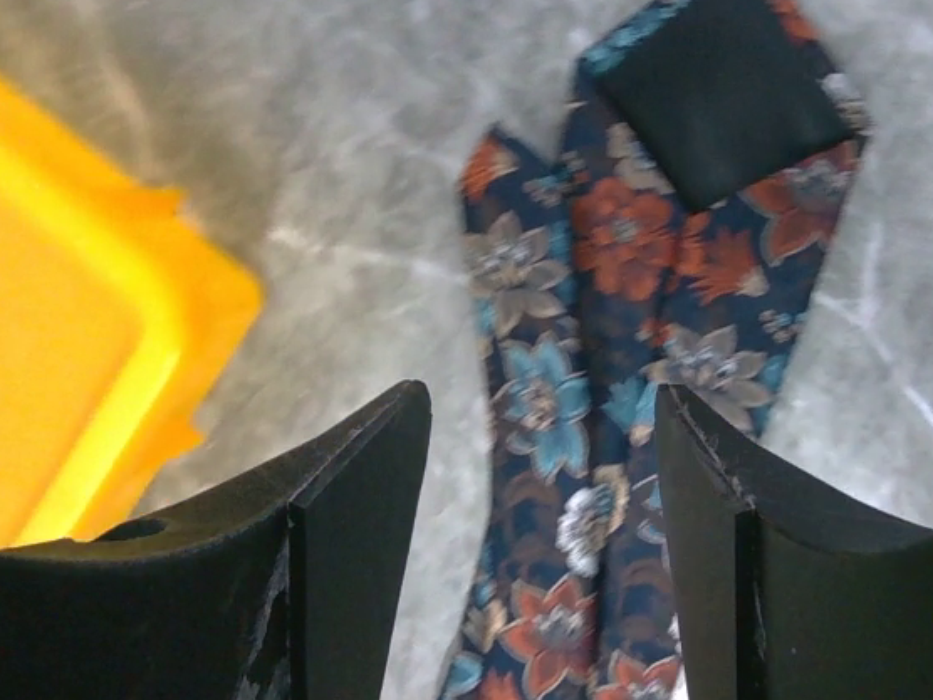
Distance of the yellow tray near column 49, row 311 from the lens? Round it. In camera coordinates, the yellow tray near column 49, row 311 has a depth of 24cm.
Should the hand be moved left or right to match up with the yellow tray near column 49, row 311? Relative to the end effector, the yellow tray near column 49, row 311 falls on the left.
